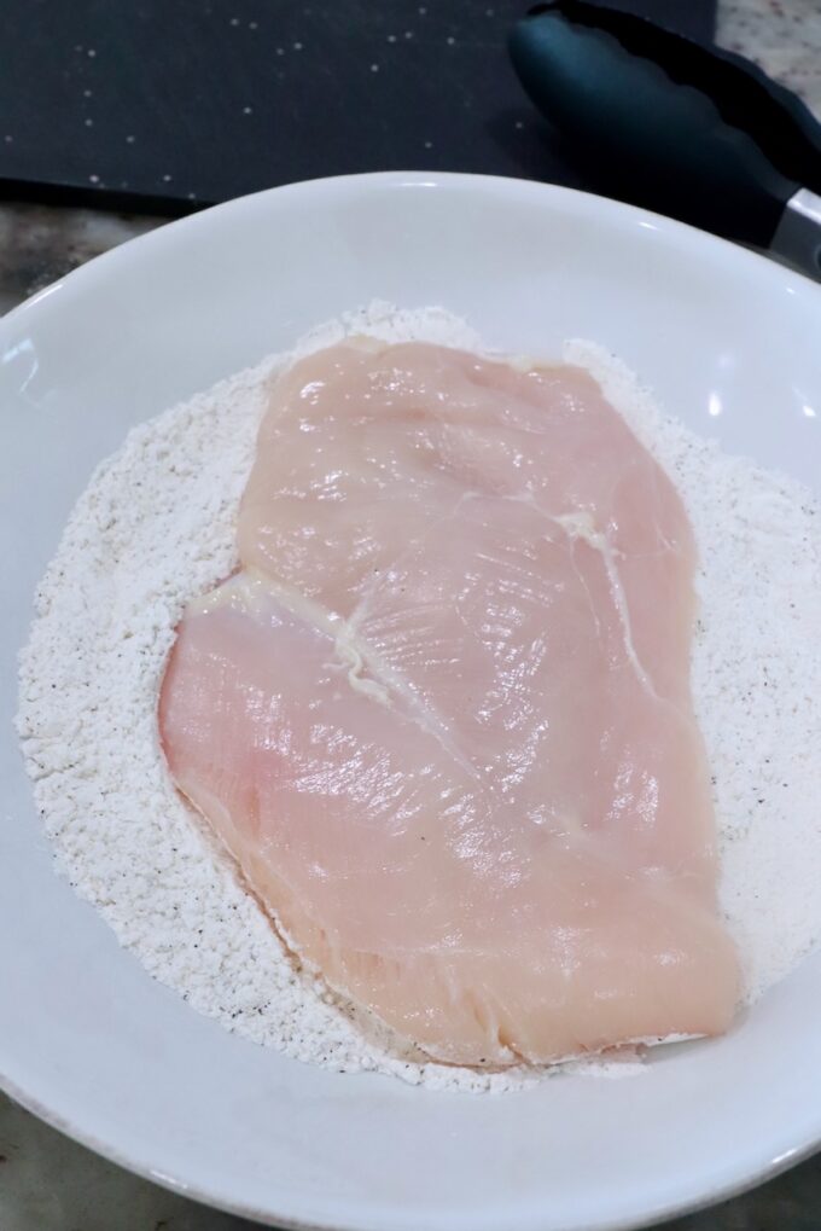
Operator: Find the distance between the raw chicken breast at (460,707) and the camera. Use centimetres. No need to be exact.
Robot: ~40 cm.
Operator: Point (304,205) is less than 72 cm from camera, true?
Robot: Yes.
Operator: Let me know the depth of point (138,414). Use centimetres. No need to be exact.
Robot: ~45 cm.
Operator: For the log: distance between point (712,315) and the raw chicken breast at (460,707) (centimetres)? No need to be exact.
Robot: ~13 cm.
Operator: At what distance from the camera does point (454,364) appear (centimetres)? No need to be exact.
Robot: ~46 cm.
Operator: Given 23 cm, is point (712,315) nearer the camera than that?
Robot: No.
